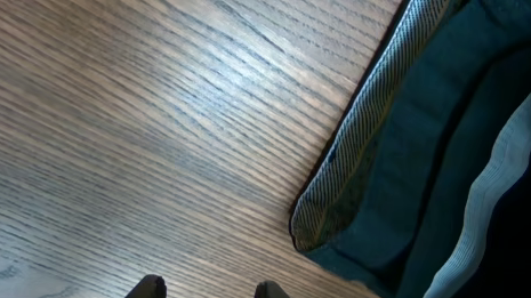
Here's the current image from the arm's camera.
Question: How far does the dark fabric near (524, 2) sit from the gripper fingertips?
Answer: 8.8 in.

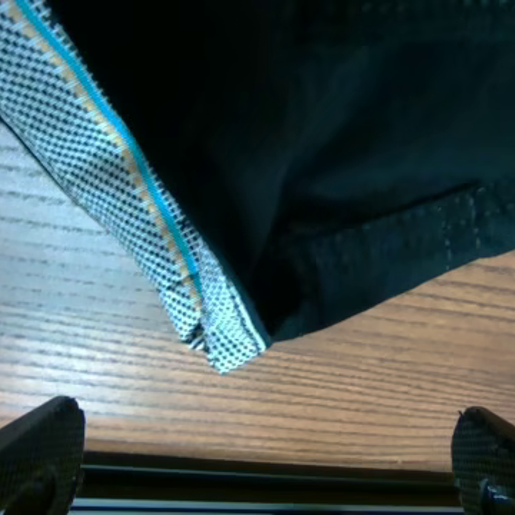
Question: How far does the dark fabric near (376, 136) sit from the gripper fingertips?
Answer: 2.9 in.

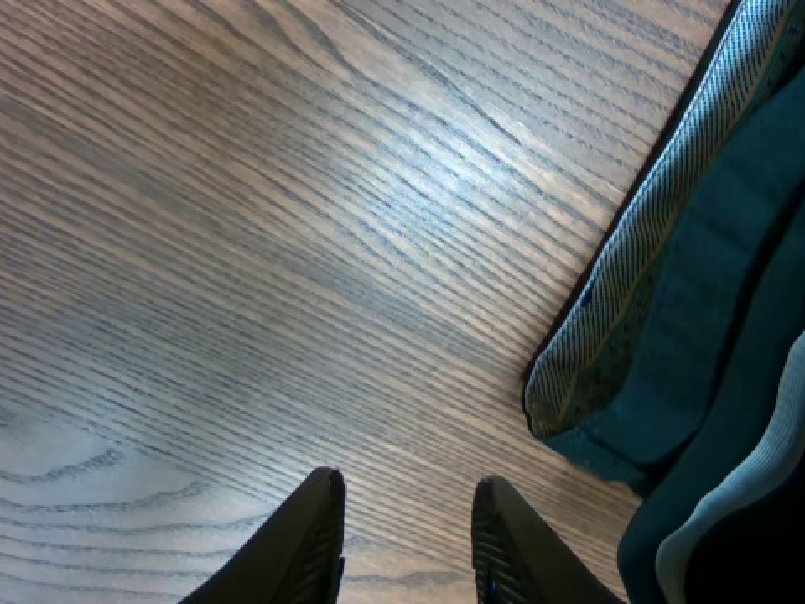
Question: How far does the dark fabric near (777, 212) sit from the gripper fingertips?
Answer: 7.8 in.

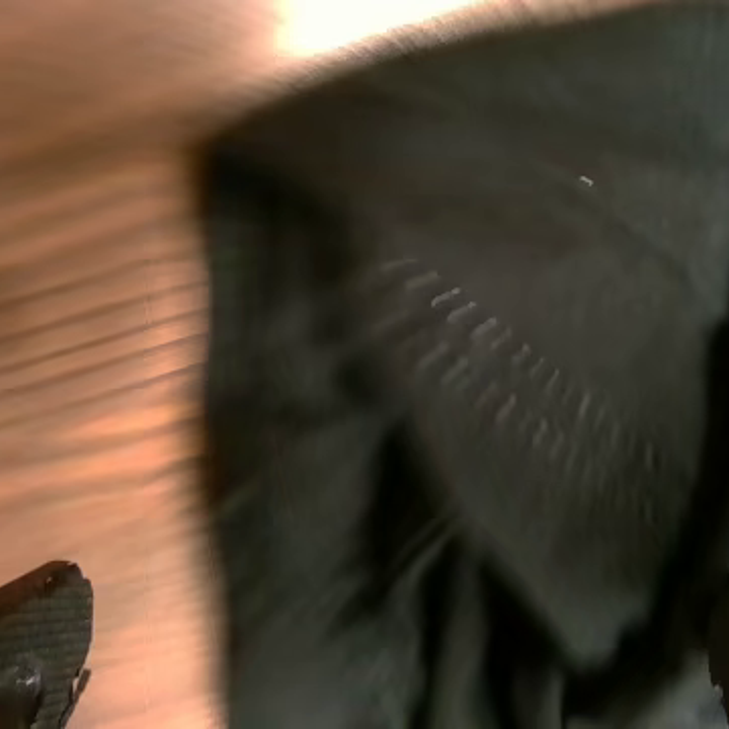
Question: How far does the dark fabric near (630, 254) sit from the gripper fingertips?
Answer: 3.7 in.

